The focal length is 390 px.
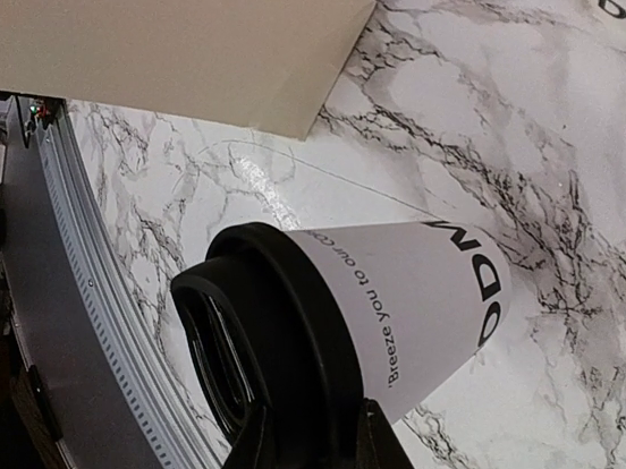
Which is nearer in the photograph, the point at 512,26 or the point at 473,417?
the point at 512,26

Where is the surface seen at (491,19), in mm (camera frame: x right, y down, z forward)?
(108, -128, 194)

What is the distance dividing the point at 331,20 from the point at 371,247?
0.160m

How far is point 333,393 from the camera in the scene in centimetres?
8.7

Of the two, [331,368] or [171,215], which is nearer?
[331,368]

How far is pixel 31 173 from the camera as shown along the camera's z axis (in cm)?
58.3

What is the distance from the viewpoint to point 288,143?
0.899 ft

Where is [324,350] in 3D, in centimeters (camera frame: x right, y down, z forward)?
(0.3, 2.7, 8.8)

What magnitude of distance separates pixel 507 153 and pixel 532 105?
0.032m

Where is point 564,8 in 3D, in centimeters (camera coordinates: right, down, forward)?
(14.8, -13.1, 16.9)

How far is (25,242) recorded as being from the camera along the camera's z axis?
609 mm

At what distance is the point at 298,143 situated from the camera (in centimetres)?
27.0

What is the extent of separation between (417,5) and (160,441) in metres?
0.489

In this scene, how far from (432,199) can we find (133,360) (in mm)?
367

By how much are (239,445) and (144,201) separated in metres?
0.344

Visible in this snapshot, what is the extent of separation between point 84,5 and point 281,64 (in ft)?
0.377

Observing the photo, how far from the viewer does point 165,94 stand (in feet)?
0.551

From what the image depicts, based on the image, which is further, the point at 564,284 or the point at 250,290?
the point at 564,284

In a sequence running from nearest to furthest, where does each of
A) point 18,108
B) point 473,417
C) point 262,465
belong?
point 262,465, point 473,417, point 18,108

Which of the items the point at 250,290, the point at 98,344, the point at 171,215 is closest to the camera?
the point at 250,290

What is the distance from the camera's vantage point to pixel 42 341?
586 millimetres

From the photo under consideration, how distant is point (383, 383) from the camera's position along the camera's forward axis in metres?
0.100

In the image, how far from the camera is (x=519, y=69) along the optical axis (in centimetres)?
18.8
